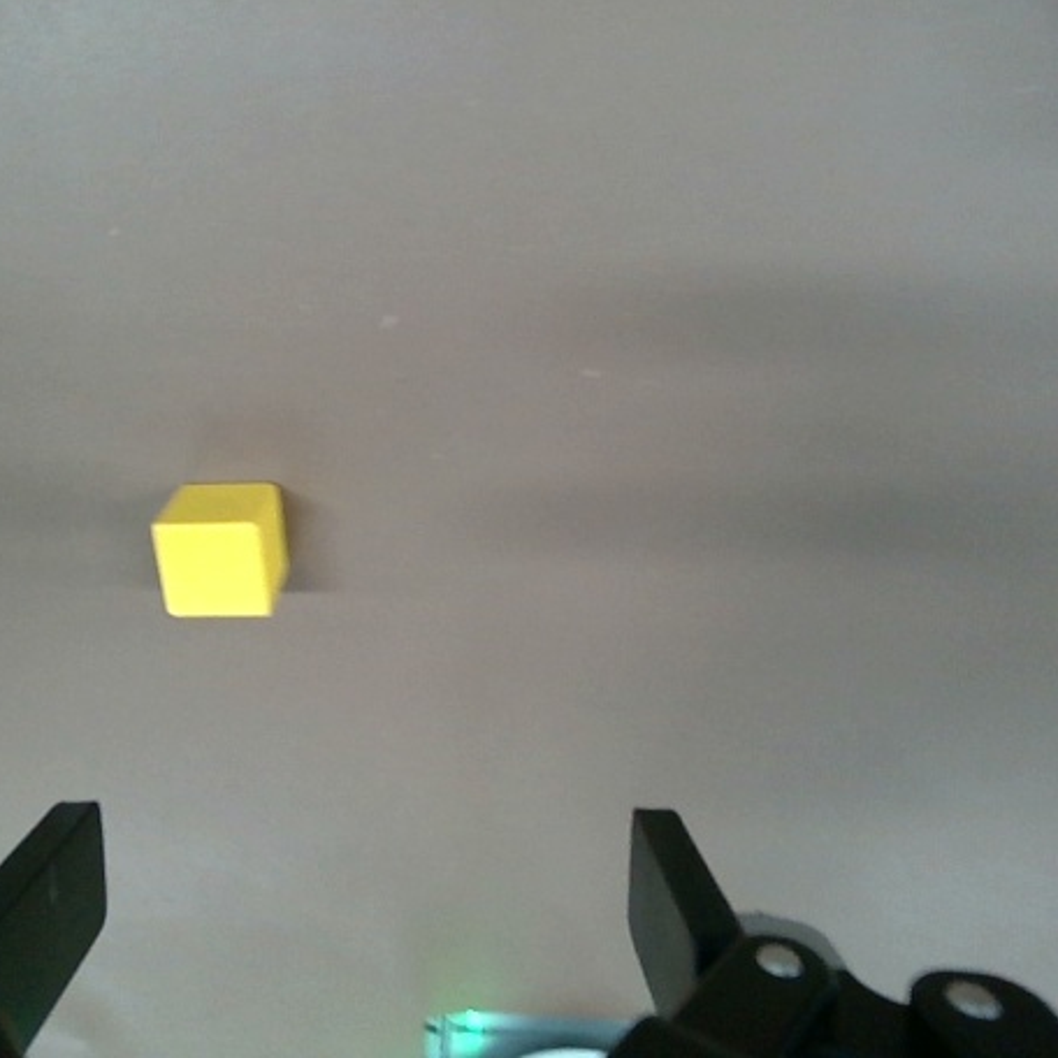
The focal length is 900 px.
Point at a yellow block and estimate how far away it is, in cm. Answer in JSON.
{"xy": [221, 534], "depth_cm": 41.0}
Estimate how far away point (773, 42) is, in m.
0.363
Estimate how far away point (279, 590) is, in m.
0.476
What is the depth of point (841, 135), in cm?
37.5
